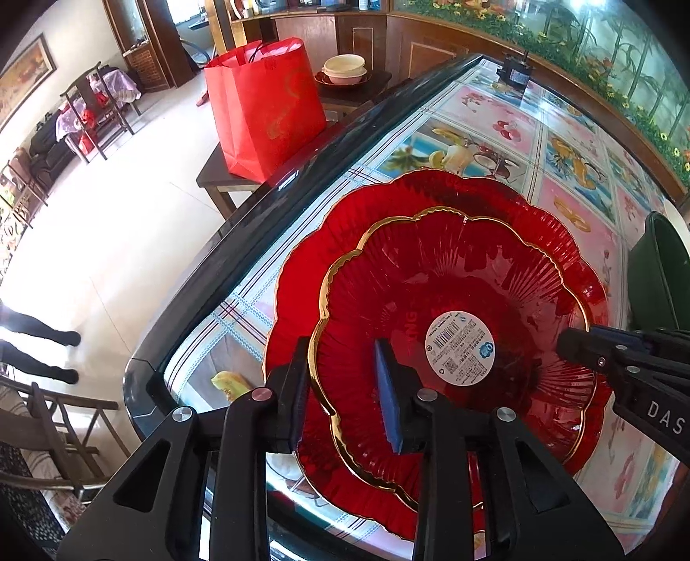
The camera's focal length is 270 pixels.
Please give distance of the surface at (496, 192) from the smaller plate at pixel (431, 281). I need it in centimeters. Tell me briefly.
My estimate is 7.6cm.

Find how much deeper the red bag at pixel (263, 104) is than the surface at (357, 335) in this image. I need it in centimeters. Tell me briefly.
Approximately 27.8cm.

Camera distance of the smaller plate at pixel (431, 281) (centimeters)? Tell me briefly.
It's roughly 14.6cm from the lens.

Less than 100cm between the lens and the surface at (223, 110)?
yes

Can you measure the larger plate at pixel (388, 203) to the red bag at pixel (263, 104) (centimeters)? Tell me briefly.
The distance is about 42.3cm.

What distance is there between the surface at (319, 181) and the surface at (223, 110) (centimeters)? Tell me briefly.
41.0cm or so.

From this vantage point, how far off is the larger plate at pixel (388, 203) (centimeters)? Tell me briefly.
Its depth is about 14.2cm.

